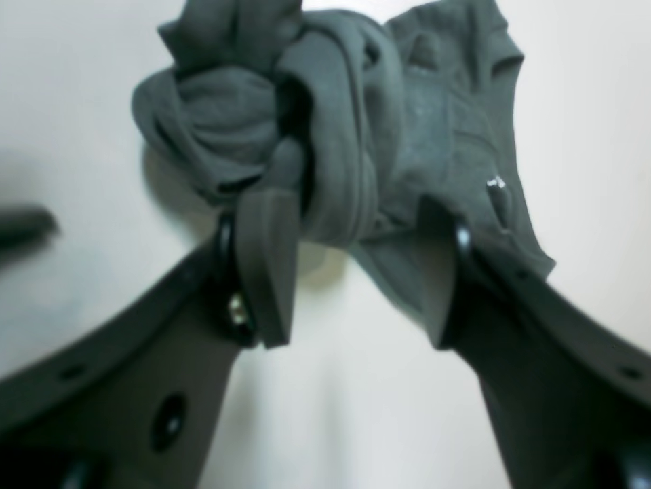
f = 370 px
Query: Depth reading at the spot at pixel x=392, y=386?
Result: 10.0 inches
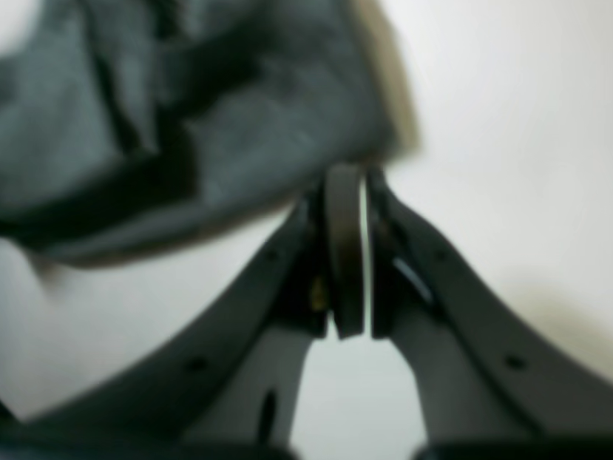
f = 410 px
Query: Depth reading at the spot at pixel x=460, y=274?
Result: 2.9 inches
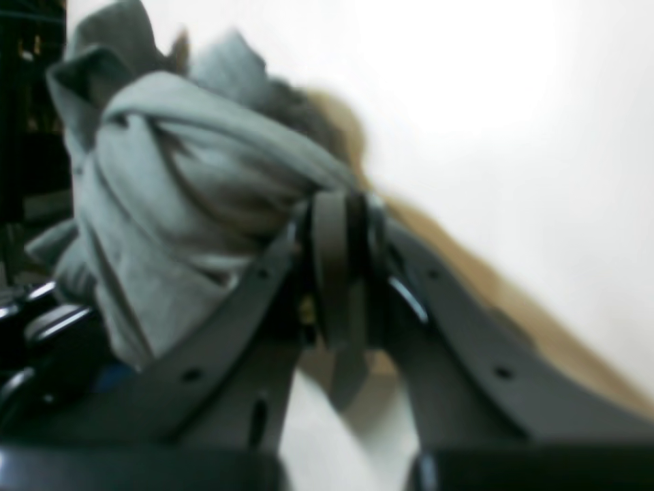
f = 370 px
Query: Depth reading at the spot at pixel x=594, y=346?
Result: 3.3 inches
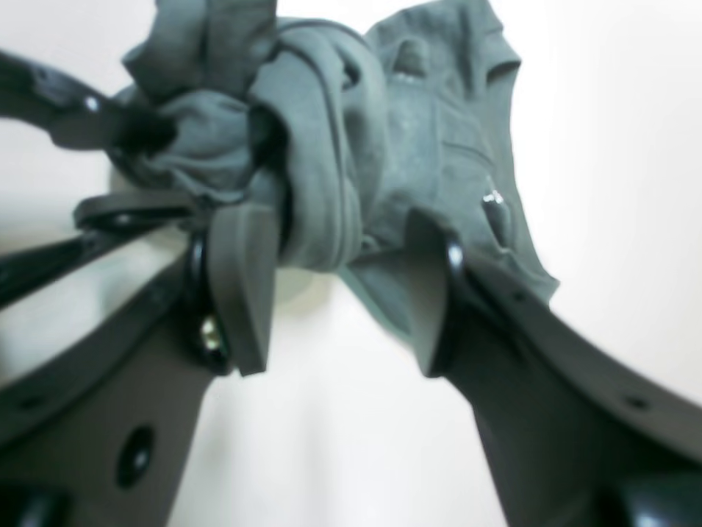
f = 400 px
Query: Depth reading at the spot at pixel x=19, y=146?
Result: 7.8 inches
